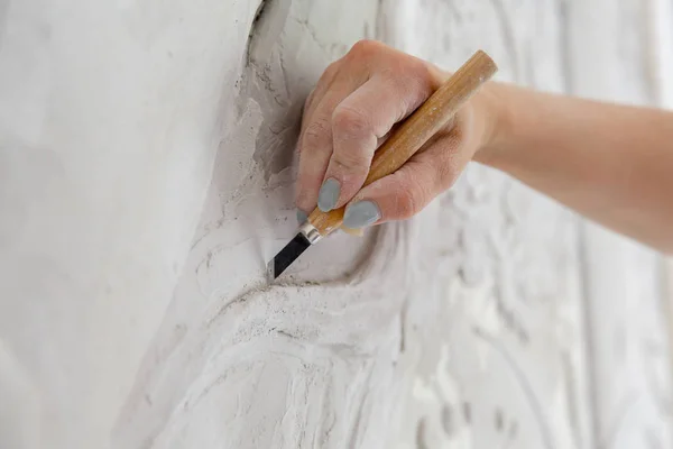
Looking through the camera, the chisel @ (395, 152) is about 46.0 centimetres away.
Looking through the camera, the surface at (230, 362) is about 45.4 centimetres away.
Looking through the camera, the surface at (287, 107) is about 50.7 centimetres away.
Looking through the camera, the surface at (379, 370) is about 55.7 centimetres away.
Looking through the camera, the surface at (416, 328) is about 59.0 centimetres away.
